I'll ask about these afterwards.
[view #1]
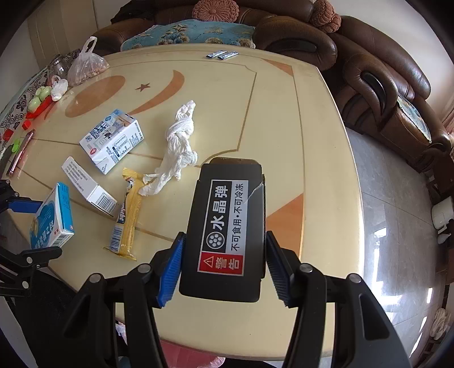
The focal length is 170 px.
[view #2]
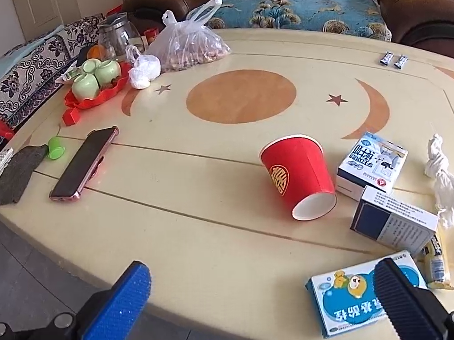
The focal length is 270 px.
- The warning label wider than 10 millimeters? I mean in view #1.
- Yes
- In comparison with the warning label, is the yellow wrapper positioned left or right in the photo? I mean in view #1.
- Left
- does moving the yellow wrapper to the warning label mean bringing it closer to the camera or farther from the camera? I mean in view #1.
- Closer
